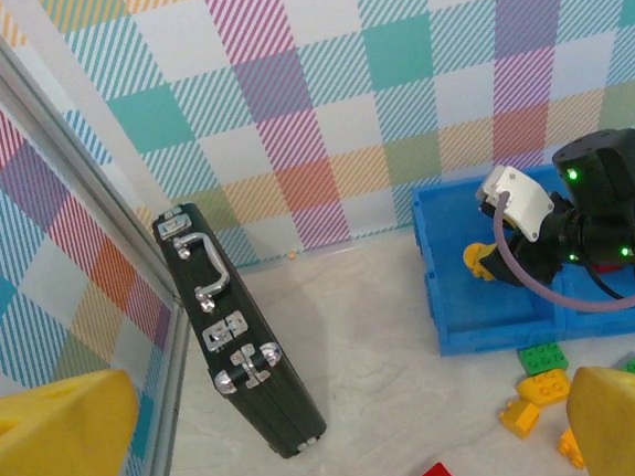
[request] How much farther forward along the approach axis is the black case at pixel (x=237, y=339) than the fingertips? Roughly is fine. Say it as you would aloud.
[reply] Two hundred fifty-three millimetres
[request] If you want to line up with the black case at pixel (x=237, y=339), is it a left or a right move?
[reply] Left
